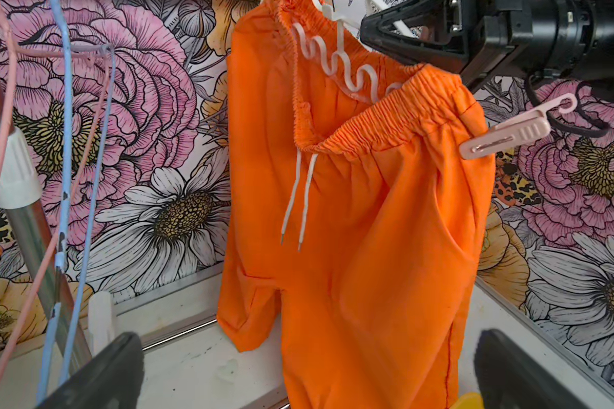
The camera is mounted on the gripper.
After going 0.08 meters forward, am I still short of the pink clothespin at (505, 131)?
yep
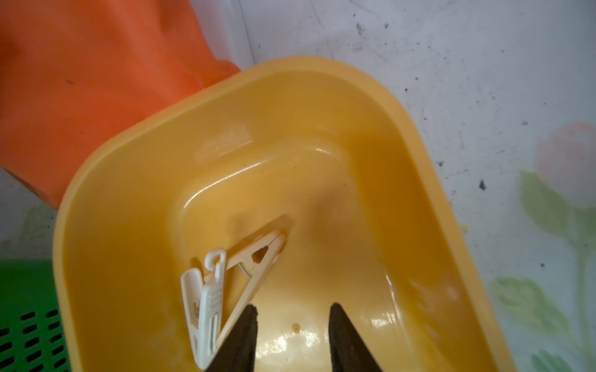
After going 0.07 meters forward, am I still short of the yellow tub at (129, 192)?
nope
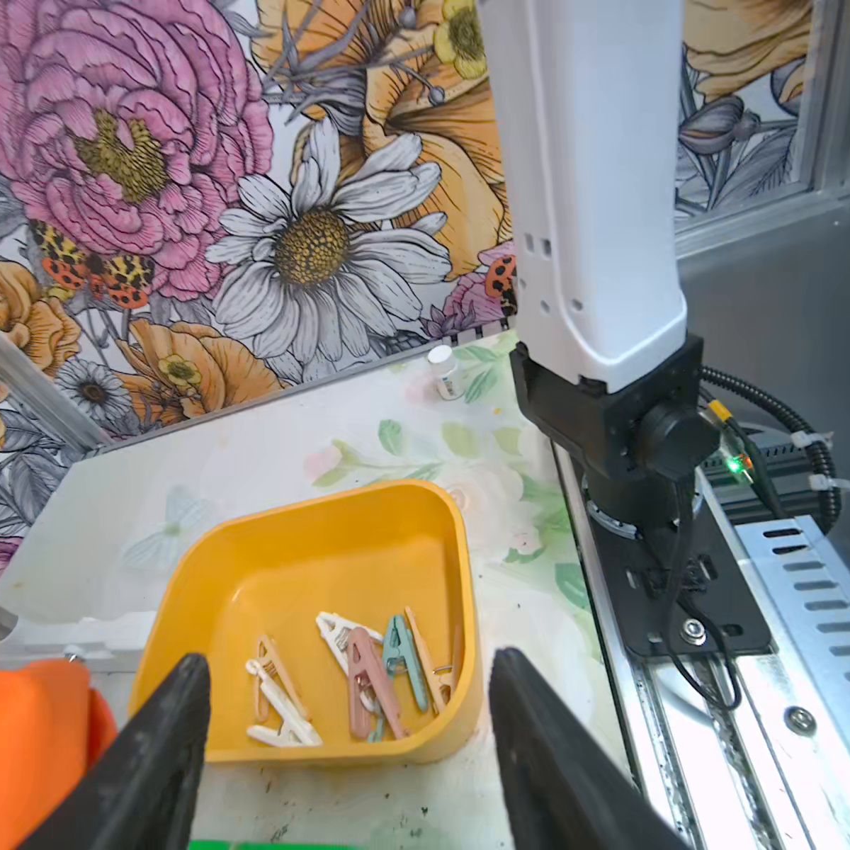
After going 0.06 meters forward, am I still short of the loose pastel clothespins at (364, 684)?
yep
